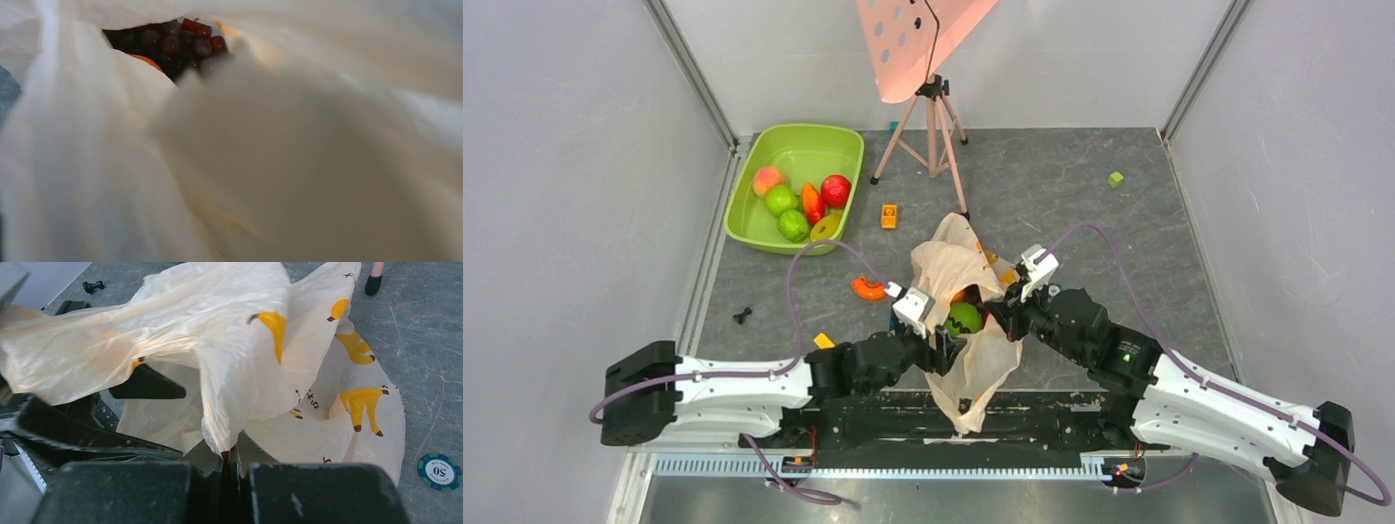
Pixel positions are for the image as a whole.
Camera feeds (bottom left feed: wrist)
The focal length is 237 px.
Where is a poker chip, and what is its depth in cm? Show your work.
Position in the image: (440, 471)
Edge pixels: (430, 486), (449, 457)
Size in the image = √((449 - 430)² + (486 - 457)²) = 35 px
Physical size ≈ 4.0 cm
Depth = focal length × physical size / size in the image = 237 × 4.0 / 35 = 27.1 cm
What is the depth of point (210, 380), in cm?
9.9
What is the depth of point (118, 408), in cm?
39.8
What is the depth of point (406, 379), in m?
0.306
